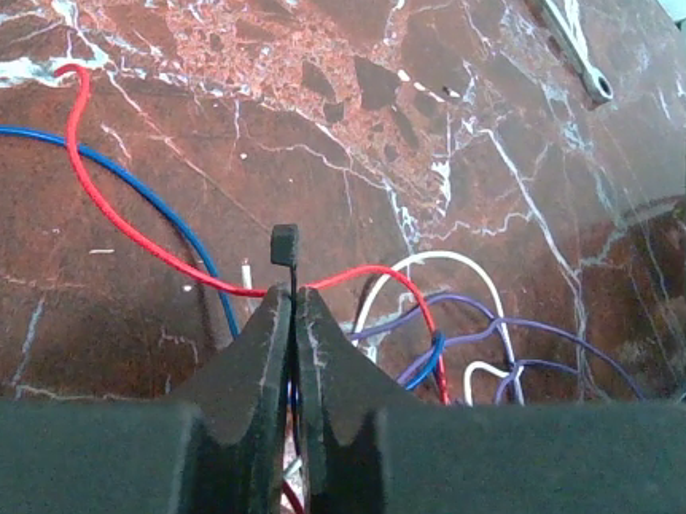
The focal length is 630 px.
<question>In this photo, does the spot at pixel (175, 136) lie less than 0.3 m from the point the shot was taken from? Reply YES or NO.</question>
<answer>YES</answer>
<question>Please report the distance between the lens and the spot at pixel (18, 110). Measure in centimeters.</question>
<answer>approximately 14.2 cm</answer>
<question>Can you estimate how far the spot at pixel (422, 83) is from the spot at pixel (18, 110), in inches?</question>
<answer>approximately 6.7 in</answer>
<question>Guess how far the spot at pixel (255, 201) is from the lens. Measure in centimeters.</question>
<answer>approximately 18.2 cm</answer>
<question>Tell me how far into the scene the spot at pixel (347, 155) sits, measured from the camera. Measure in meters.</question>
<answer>approximately 0.217 m</answer>
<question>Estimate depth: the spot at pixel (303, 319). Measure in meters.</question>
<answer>approximately 0.122 m</answer>
